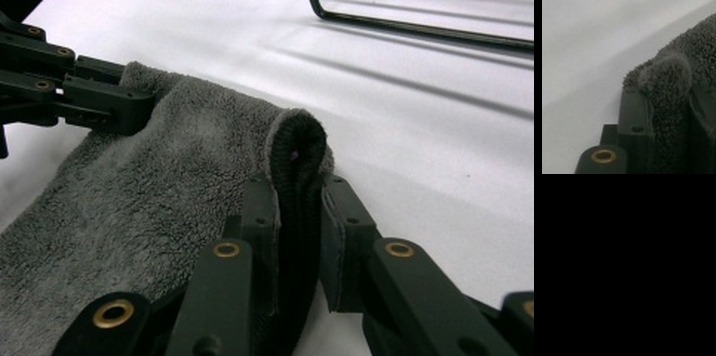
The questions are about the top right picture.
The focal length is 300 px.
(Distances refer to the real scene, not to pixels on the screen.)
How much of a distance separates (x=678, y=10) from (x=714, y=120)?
0.279 feet

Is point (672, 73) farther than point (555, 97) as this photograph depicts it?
No

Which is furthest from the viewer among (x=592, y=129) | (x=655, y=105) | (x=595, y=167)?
(x=592, y=129)

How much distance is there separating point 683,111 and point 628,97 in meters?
0.018

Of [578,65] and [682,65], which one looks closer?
[682,65]

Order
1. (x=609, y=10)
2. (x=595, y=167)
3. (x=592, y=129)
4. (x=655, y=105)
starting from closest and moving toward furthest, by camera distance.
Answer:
(x=595, y=167) < (x=655, y=105) < (x=592, y=129) < (x=609, y=10)

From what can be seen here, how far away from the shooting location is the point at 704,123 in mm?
80

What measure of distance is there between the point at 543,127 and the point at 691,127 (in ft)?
0.184

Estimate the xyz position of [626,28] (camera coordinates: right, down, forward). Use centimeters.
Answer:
(-0.1, -2.7, 13.9)

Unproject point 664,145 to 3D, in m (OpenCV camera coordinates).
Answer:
(0.011, 0.018, 0.092)

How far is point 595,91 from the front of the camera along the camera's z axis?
123mm

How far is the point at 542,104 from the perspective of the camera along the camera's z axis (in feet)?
0.383

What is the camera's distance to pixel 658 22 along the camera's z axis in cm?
14.4

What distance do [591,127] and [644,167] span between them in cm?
4.4

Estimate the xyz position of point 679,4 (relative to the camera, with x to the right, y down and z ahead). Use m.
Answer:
(0.025, -0.041, 0.151)

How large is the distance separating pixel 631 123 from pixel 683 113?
0.069ft

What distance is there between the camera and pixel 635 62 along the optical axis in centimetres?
13.2

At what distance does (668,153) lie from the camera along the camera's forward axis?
0.091 m

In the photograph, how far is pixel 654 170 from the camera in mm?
90

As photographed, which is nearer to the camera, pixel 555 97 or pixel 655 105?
pixel 655 105

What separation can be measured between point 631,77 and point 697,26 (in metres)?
0.032

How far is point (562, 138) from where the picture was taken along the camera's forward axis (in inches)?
4.42

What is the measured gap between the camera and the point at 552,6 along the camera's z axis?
13.7 centimetres
